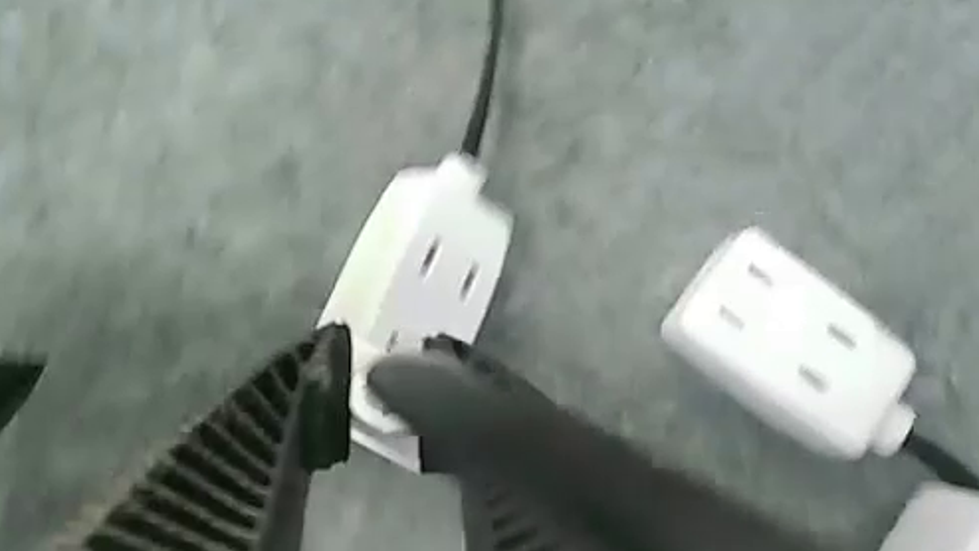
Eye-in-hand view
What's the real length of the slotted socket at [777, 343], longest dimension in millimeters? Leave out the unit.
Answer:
57
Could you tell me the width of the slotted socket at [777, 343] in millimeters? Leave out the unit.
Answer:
34
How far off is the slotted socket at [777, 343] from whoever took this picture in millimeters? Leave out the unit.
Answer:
199
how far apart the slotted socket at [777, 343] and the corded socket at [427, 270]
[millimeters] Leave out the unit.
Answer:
80
